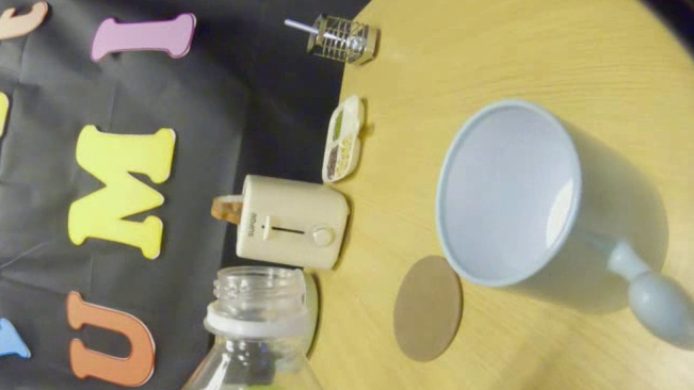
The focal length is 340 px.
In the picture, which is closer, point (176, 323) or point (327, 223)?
point (327, 223)

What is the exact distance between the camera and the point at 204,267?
72.4 cm

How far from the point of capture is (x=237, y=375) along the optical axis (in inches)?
3.14

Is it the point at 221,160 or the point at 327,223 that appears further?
the point at 221,160

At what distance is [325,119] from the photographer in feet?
2.600

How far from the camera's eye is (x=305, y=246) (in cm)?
50.4

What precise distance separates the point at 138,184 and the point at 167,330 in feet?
1.390

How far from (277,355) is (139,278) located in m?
0.779

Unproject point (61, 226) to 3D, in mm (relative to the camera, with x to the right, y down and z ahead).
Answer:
(-697, 52, 636)

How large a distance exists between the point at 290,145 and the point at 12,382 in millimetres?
1258

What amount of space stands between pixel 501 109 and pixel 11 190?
1050mm

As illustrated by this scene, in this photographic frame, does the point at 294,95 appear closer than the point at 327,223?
No

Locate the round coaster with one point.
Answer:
(428, 307)

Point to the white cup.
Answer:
[511,195]

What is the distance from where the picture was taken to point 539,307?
183 millimetres

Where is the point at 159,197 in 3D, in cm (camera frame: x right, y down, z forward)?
(-42.1, -0.7, 70.3)

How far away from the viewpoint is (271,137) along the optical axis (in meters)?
0.764

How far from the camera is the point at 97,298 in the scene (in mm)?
649

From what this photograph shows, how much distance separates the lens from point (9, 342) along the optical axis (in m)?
0.556
